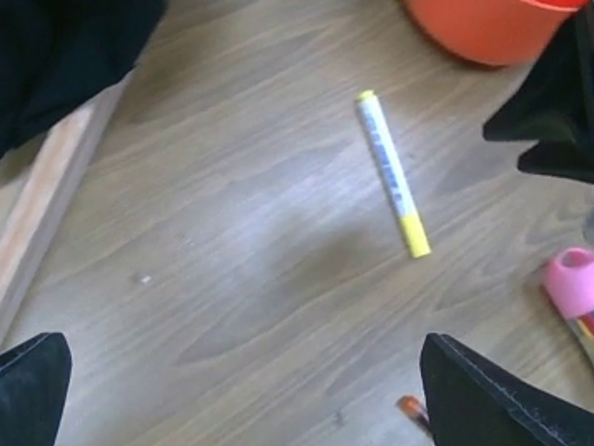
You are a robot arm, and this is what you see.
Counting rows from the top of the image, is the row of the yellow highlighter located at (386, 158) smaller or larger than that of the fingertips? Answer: Smaller
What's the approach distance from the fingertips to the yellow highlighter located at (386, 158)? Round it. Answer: 11 inches
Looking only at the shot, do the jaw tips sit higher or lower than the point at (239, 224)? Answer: Lower
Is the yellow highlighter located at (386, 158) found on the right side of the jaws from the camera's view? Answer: Yes
